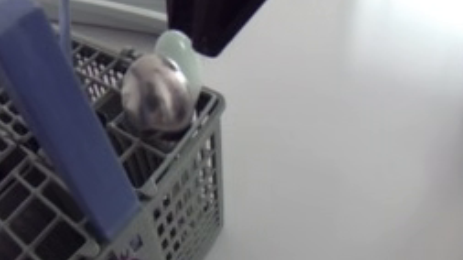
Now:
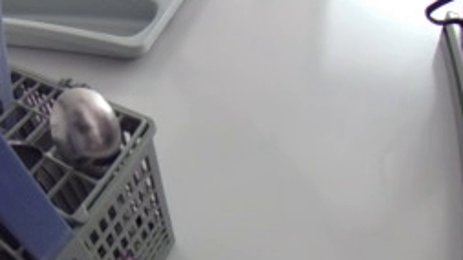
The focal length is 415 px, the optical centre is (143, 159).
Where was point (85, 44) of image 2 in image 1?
[129, 21]
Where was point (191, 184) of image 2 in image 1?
[237, 164]
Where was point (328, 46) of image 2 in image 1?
[371, 37]
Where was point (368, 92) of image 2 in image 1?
[410, 84]
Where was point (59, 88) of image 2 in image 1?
[121, 59]
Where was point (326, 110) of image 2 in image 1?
[370, 100]
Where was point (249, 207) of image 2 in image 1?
[295, 191]
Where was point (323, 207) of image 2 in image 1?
[366, 195]
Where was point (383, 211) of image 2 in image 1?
[424, 202]
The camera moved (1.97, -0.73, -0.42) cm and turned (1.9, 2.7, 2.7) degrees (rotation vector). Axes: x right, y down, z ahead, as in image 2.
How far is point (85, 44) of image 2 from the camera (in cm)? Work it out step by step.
In image 1: (129, 21)
Lens distortion: too large to triangulate
Depth ~ 40.4 cm
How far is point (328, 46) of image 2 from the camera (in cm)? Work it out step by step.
In image 1: (371, 37)
Lens distortion: too large to triangulate
Depth ~ 38.3 cm
